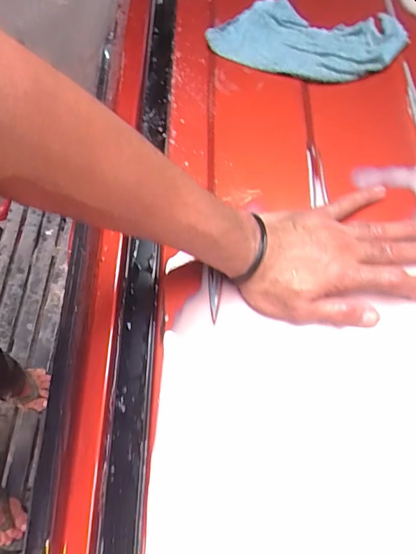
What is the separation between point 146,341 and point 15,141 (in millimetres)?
230

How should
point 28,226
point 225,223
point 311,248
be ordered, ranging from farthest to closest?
1. point 28,226
2. point 311,248
3. point 225,223

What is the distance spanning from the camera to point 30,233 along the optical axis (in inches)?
54.67

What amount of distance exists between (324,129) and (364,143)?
69mm

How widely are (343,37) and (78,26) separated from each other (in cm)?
84.3

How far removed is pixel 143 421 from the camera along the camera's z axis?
359mm

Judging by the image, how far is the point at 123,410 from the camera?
1.181 ft

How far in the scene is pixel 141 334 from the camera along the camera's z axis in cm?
38.6

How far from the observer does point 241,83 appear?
1.515ft

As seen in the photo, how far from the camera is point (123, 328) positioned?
15.54 inches

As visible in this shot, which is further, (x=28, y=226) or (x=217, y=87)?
(x=28, y=226)

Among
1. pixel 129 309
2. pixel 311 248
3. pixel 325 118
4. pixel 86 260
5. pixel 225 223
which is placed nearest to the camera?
pixel 225 223

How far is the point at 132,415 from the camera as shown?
359 millimetres

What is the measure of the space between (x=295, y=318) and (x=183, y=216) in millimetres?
141

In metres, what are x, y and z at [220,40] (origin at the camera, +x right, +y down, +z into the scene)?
(0.016, -0.288, 0.474)

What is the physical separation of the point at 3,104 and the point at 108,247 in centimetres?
23.3

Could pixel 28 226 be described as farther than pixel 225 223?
Yes

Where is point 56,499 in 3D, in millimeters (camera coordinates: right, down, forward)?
(-149, 219, 406)

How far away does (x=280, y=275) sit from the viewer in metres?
0.34

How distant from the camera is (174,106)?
0.47 metres

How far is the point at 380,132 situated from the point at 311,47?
14.7 centimetres

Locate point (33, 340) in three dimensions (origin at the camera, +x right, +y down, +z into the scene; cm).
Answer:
(-54.9, 19.8, 127.3)

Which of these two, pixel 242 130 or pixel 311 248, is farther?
pixel 242 130
